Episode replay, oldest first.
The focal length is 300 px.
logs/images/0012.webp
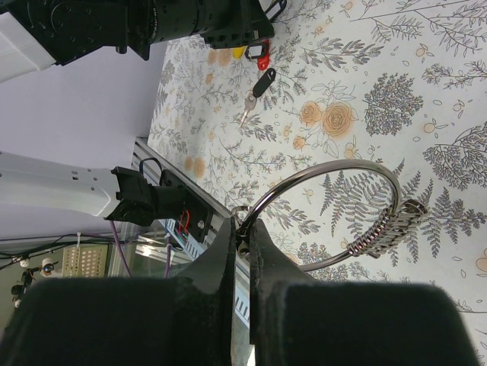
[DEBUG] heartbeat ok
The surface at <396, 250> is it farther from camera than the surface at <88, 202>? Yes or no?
No

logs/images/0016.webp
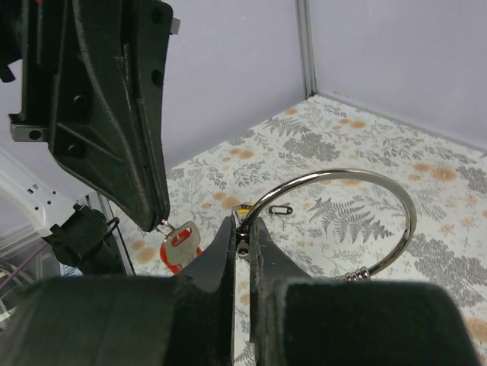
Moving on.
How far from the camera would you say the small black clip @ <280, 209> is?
0.598 m

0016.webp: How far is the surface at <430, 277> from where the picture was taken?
0.429 m

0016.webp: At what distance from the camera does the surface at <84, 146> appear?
0.175 m

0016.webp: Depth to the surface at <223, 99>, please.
0.874 m

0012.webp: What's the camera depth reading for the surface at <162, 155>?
0.669 m

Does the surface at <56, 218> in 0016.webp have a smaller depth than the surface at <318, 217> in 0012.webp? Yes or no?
No

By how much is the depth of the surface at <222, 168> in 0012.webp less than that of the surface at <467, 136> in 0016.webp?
0.141 m

